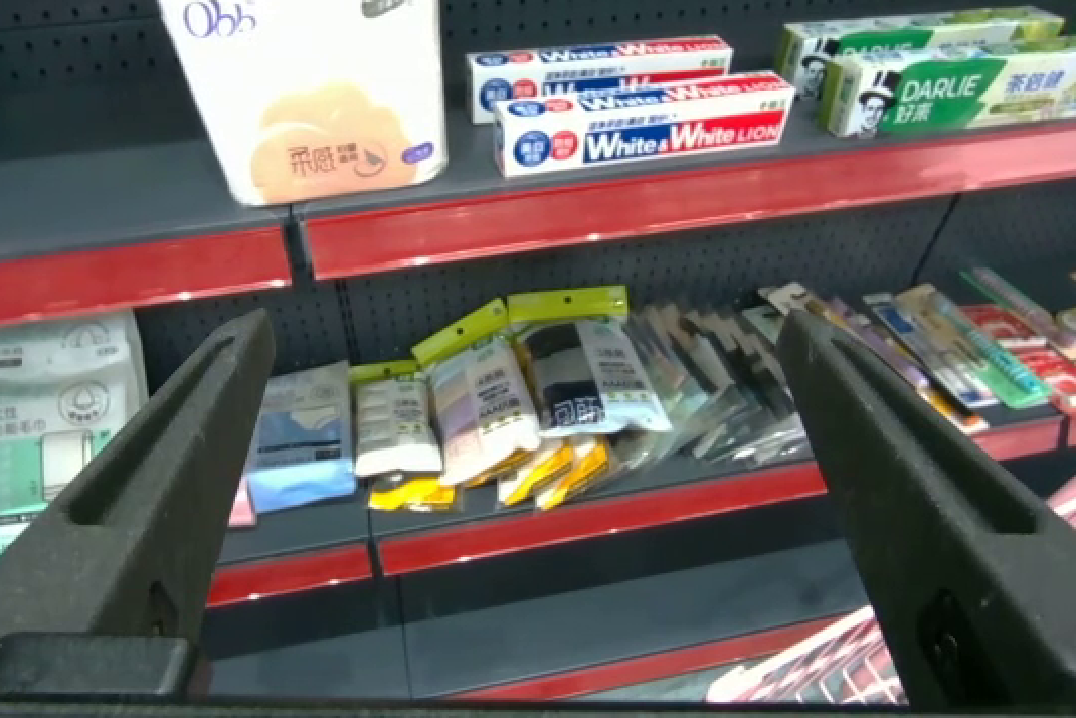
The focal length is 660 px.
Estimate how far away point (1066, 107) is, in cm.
50.5
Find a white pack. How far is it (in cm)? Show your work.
Location: (308, 65)
Opposite edges: (195, 100), (442, 88)
Size in pixels = sqrt((442 - 195)**2 + (100 - 88)**2) = 247 px
True size ~ 15.4 cm
Distance from the camera = focal length * true size / size in pixels = 660 * 15.4 / 247 = 41.1 cm
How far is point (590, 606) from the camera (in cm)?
106.5
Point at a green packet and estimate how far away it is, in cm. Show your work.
Location: (952, 87)
Opposite edges: (964, 47), (971, 127)
Size in pixels = sqrt((971 - 964)**2 + (127 - 47)**2) = 80 px
True size ~ 5.9 cm
Distance from the camera = focal length * true size / size in pixels = 660 * 5.9 / 80 = 48.7 cm
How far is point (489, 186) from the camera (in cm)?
45.7
